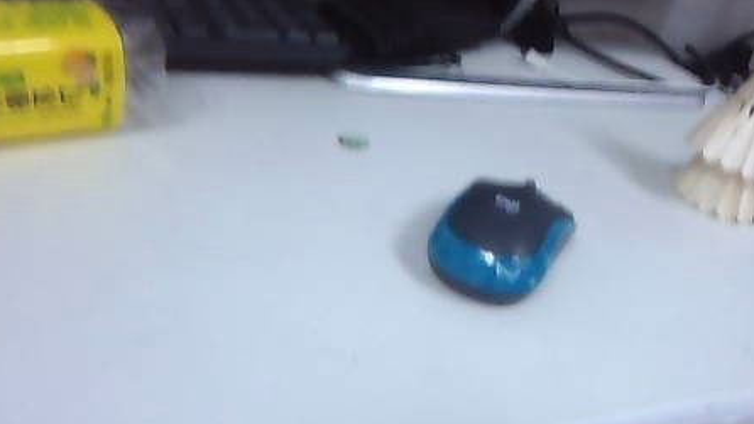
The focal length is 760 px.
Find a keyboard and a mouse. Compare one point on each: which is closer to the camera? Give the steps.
Keyboard: pixel (220, 24), depth ≈ 47.3 cm
Mouse: pixel (497, 239), depth ≈ 33.1 cm
Compare the depths: 33.1 < 47.3
Closer: mouse
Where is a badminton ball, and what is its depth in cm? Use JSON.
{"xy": [741, 142], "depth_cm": 45.1}
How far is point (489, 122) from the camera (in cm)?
51.6
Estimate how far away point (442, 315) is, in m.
0.327
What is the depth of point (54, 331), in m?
0.271
